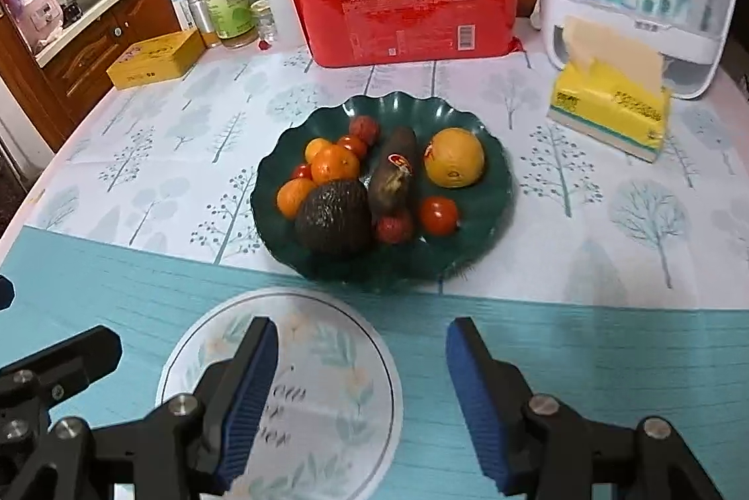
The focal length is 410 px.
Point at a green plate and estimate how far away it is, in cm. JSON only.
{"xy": [424, 259], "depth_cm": 32.6}
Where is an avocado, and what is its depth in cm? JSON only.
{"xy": [332, 223], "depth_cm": 31.1}
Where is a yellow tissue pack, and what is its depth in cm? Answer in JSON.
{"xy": [611, 95], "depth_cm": 35.1}
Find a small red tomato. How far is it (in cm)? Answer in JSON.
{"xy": [439, 214], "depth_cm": 32.5}
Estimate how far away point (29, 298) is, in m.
0.381
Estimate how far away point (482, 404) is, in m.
0.086
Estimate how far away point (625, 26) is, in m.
0.359
